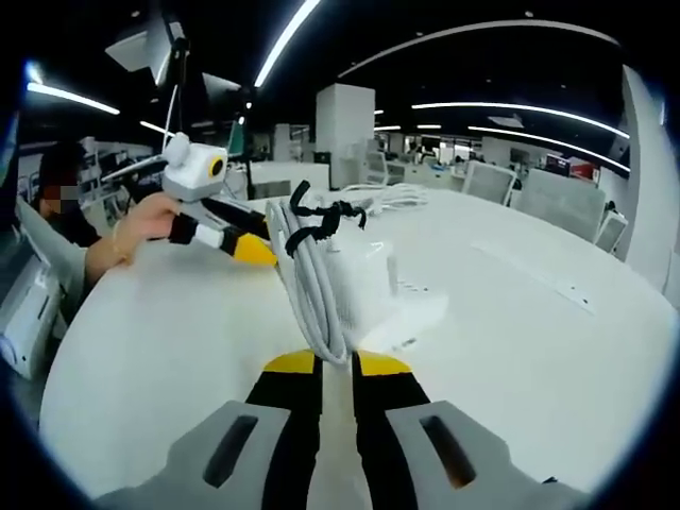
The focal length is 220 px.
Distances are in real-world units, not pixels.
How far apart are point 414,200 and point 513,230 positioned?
0.271m

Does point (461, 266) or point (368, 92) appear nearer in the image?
point (461, 266)

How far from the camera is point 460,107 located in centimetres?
359.3

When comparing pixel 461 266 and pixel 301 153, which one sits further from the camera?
pixel 301 153

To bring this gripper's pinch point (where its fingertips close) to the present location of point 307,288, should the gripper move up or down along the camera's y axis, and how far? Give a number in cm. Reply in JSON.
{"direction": "up", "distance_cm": 3.8}

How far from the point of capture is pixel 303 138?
4.920m

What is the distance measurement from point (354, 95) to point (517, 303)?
504.5cm

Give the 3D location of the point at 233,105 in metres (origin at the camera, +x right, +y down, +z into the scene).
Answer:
(-0.809, -1.132, 1.296)

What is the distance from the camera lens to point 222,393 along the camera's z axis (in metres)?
0.104

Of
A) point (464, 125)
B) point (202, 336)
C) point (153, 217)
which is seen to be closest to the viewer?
point (202, 336)

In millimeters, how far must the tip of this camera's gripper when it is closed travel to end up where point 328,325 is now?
31

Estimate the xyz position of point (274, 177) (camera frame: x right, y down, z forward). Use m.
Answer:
(-0.592, -0.697, 1.913)

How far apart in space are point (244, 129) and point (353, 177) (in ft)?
9.899

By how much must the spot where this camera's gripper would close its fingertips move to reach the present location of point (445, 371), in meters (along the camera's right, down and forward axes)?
(0.060, 0.023, -0.004)

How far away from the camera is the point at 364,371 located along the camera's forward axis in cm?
8.9

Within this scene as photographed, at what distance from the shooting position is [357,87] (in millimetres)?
3840

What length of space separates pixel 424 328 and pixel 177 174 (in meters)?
0.289

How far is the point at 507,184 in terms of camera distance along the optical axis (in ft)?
4.278

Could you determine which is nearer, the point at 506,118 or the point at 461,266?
the point at 461,266

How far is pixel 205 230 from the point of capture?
0.214 meters

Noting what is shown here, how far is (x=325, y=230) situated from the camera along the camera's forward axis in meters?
0.108

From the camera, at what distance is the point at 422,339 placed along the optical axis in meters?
0.152

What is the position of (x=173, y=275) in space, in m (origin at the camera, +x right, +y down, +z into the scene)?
(-0.203, 0.027, 0.220)

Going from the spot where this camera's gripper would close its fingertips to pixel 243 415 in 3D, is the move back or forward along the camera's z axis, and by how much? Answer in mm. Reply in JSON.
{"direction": "back", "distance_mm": 75}

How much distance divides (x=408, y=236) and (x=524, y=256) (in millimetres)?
218

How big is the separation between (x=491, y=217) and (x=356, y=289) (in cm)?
59.9

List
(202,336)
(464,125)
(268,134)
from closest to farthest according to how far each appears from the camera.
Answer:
(202,336), (464,125), (268,134)
